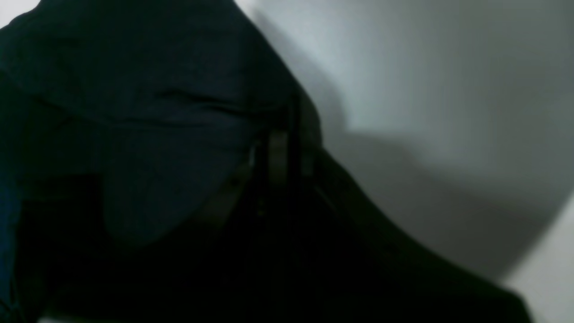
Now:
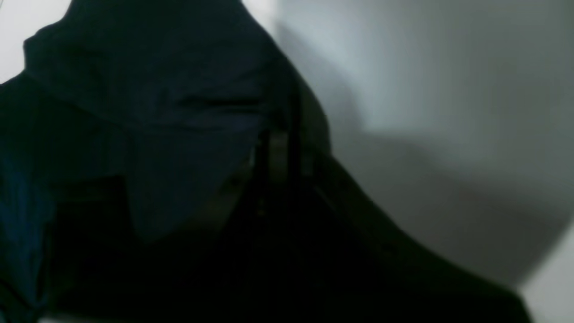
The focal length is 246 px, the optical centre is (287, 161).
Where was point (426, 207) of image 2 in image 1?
[413, 208]
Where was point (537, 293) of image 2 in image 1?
[522, 289]
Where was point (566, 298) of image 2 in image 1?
[549, 294]
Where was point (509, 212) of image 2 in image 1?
[494, 211]
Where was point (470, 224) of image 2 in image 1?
[456, 224]
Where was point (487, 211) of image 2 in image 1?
[472, 211]
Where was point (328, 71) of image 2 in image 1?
[311, 70]
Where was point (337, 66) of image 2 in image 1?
[320, 64]
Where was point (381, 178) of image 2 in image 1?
[367, 179]
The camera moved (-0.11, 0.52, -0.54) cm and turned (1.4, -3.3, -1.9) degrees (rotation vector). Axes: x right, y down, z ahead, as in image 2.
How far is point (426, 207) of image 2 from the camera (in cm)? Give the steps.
Same point in image 1: (413, 208)
Lens distortion: small
With the camera's turn undone = (413, 208) rotated by (-1.4, 3.3, 1.9) degrees = (430, 220)
Disparity in y = 220 − 207 = 13 px
Pixels from centre = 220 − 161 = 59 px
Depth = (focal length × move down − pixels from centre × move ahead) / disparity = (246 × 0.52 − 59 × (-0.54)) / 13 = (127.92 − (-31.86)) / 13 = 159.78 / 13 = 12.3 cm
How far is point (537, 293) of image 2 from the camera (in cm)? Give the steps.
Same point in image 1: (522, 289)
Lens distortion: too large to triangulate
Depth ≈ 10.4 cm
